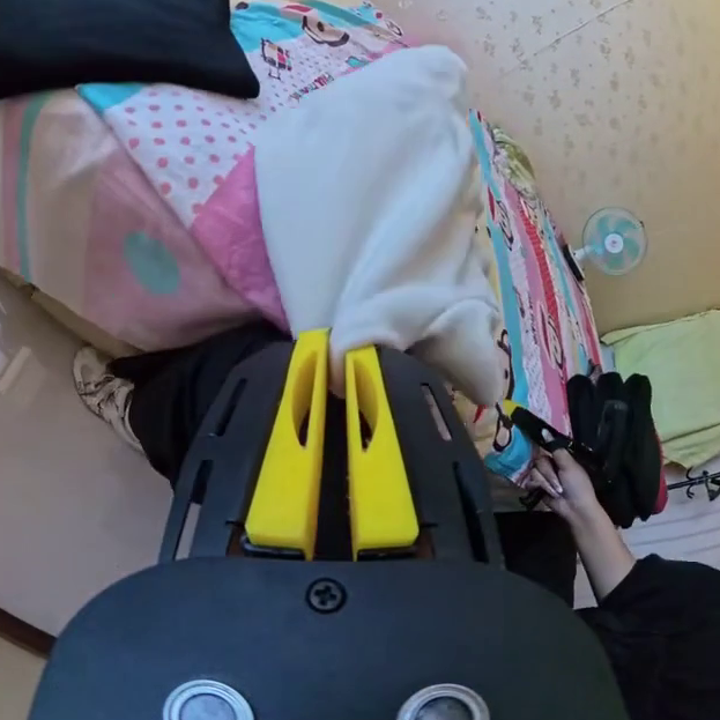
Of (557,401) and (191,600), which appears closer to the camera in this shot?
(191,600)

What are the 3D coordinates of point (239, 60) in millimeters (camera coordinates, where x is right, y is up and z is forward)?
(-127, 324, 246)

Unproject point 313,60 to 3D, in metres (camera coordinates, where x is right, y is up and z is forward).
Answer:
(-0.073, 0.507, 0.408)

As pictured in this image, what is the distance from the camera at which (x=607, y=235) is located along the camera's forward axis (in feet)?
4.478

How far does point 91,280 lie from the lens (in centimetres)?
27.3

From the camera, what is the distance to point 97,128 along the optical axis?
157 mm

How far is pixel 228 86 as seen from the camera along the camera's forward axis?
235mm

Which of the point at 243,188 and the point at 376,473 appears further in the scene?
the point at 243,188

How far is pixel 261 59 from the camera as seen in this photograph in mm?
315

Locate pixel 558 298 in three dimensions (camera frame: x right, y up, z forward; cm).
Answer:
(68.0, 19.9, 98.8)

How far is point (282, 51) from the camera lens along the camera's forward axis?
352 millimetres

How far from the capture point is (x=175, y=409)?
0.884 ft

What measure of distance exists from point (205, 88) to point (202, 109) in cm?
3.7

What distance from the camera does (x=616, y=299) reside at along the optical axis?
1885 mm

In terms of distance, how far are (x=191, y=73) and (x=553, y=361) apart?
0.862 m

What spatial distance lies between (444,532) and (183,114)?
324 mm

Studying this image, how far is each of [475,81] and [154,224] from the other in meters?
1.663

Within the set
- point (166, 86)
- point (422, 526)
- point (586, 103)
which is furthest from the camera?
point (586, 103)

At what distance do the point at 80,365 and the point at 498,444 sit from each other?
804 millimetres

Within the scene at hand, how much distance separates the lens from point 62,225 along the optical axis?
210 mm

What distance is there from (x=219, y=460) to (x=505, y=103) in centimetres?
182.7

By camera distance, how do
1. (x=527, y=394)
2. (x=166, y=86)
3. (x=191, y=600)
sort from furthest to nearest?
(x=527, y=394) → (x=166, y=86) → (x=191, y=600)

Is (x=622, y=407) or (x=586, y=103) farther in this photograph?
(x=586, y=103)
